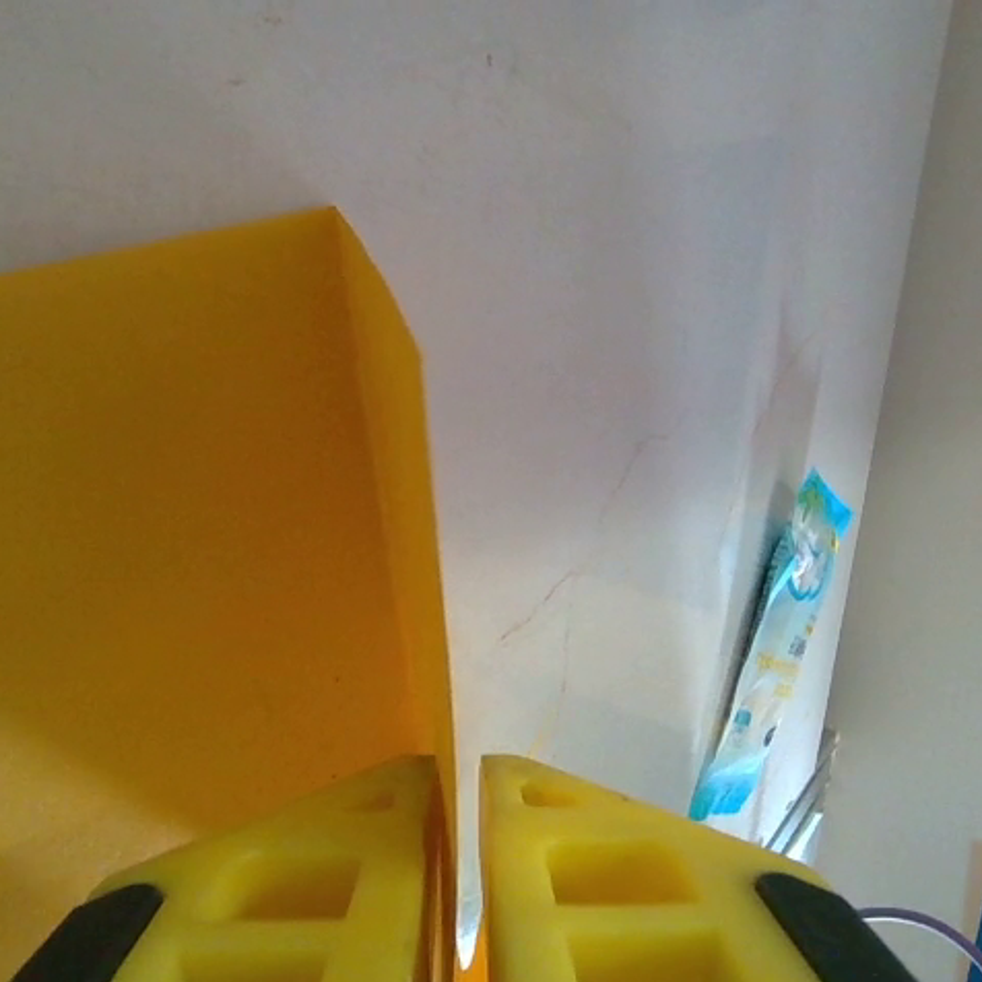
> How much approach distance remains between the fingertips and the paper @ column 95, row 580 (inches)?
1.0 in
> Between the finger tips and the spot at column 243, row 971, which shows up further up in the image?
the finger tips
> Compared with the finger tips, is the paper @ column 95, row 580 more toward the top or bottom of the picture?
top
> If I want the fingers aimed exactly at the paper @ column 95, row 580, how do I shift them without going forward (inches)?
2.0 in left, then 0.5 in up
